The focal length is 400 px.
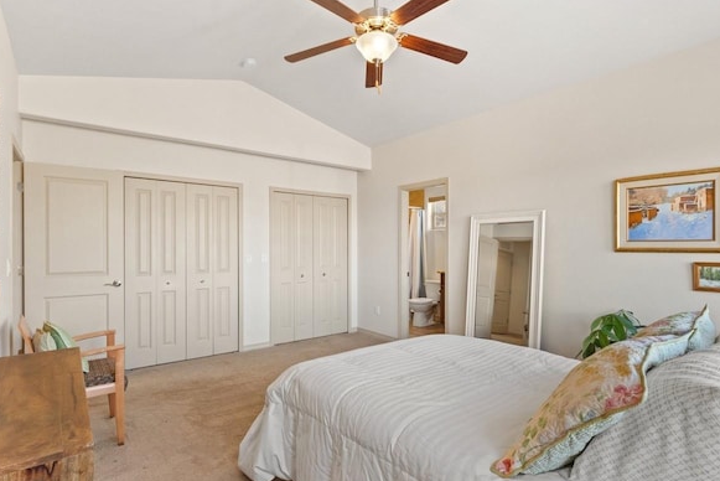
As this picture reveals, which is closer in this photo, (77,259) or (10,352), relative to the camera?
(10,352)

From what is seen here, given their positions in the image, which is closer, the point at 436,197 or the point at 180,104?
the point at 180,104

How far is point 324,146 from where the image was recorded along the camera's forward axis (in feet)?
16.9

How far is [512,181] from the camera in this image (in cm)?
387

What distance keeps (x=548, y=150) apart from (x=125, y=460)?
395 cm

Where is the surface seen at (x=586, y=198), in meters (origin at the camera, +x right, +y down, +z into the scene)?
(1.92, -0.35, 3.32)

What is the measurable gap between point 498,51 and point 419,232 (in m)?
4.02

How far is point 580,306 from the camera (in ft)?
11.0

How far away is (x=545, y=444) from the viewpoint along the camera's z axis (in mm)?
1052

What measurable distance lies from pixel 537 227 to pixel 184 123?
143 inches

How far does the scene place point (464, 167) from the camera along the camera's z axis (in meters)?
4.32

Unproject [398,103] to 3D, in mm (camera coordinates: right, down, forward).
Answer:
(416, -1465, 4272)

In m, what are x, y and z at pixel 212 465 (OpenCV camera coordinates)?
(-0.85, 1.30, 2.32)

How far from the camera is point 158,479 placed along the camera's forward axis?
222 centimetres

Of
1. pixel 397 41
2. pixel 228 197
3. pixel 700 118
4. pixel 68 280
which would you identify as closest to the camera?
pixel 397 41

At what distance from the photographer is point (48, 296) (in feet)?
12.1

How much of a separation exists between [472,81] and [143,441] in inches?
151

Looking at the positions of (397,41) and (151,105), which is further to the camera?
(151,105)

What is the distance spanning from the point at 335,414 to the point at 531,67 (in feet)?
10.2

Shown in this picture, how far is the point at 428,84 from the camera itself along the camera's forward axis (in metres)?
3.82

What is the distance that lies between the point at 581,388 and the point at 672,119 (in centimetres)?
277

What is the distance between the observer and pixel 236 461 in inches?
92.7

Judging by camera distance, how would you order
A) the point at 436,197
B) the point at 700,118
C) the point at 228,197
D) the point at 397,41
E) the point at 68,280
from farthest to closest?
the point at 436,197 > the point at 228,197 > the point at 68,280 > the point at 700,118 > the point at 397,41
